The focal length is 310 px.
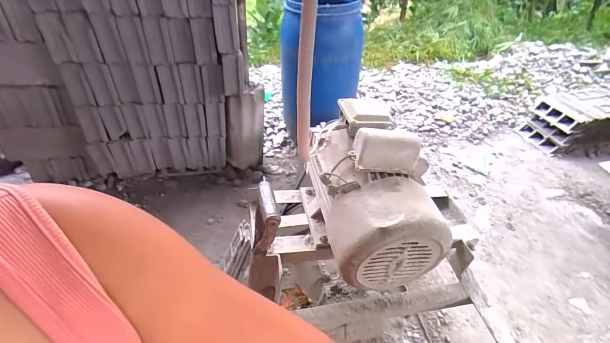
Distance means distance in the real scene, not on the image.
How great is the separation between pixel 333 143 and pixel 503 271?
4.600ft

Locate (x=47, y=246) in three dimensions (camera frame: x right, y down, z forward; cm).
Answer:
(-13.4, 3.9, 16.4)

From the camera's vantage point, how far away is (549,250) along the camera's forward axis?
5.818ft

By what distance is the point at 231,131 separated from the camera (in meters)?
1.848

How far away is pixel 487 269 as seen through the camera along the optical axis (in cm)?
164.0

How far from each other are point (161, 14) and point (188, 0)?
150 millimetres

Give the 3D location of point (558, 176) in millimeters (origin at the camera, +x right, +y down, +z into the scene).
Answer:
(1842, 38, 2279)

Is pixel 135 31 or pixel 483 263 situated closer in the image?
pixel 135 31

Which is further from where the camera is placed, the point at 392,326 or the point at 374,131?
the point at 392,326

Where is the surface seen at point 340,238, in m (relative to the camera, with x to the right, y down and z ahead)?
(0.077, 0.145, 0.673)

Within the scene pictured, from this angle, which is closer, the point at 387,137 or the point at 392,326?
the point at 387,137

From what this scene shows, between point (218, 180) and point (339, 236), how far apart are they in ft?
4.875

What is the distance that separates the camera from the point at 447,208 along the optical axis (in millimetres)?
1091

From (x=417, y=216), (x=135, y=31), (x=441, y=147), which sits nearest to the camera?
(x=417, y=216)

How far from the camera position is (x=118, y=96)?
156.6 centimetres

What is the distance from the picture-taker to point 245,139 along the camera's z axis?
1.900 m

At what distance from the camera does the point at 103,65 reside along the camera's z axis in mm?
1450

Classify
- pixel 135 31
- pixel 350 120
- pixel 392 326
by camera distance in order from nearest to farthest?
pixel 350 120, pixel 392 326, pixel 135 31

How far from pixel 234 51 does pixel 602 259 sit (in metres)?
2.326

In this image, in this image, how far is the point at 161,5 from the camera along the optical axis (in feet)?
4.412

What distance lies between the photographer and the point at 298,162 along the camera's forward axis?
7.260 ft

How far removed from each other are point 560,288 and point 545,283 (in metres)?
0.067

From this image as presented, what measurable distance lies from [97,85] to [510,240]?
235.5cm
